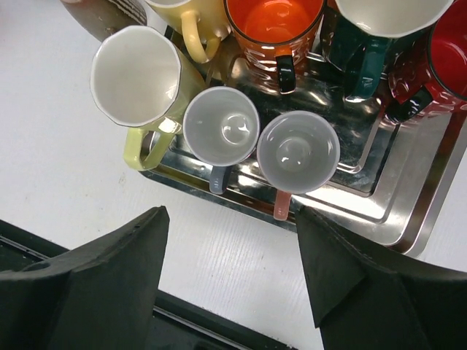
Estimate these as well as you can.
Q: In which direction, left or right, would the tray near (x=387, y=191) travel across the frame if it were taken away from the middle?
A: right
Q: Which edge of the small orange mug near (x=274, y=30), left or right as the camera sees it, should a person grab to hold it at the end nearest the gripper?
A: left
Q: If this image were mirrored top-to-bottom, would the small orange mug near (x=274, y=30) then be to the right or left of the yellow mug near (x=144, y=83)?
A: right
